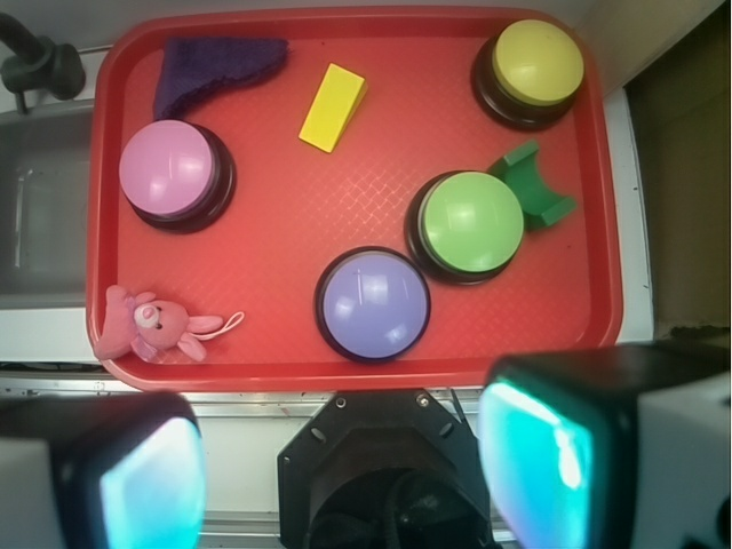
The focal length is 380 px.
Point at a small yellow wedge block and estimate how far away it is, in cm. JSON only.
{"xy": [341, 90], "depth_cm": 28.5}
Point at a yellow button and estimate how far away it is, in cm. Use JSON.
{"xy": [538, 60], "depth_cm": 26.7}
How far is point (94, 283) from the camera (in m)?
0.282
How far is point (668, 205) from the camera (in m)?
0.290
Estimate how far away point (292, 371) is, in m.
0.283
